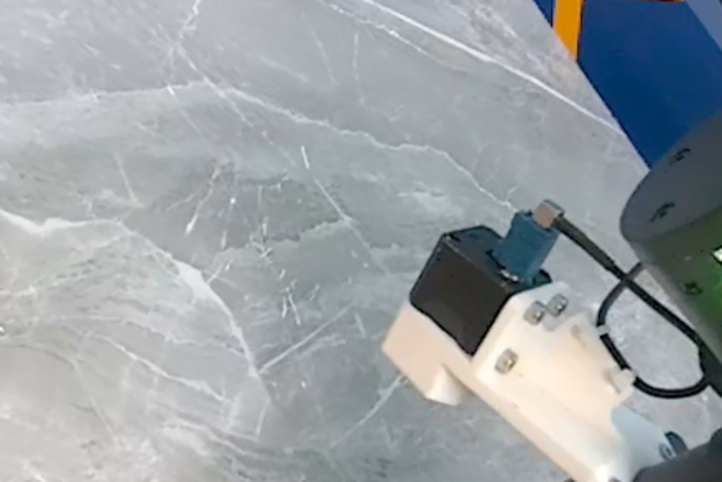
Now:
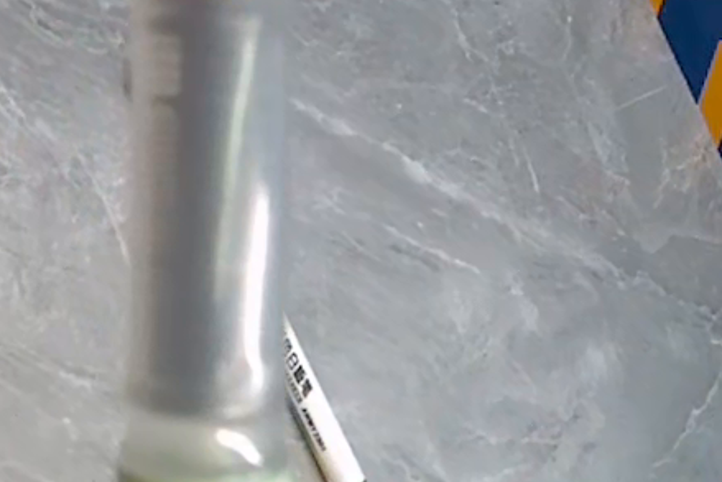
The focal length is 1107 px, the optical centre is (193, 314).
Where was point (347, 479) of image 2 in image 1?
out of view
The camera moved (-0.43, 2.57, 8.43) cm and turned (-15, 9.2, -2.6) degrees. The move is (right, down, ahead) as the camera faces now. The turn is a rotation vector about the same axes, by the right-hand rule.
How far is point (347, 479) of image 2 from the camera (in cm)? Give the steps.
Same point in image 1: out of view, so can't triangulate
Estimated depth ≈ 33.8 cm
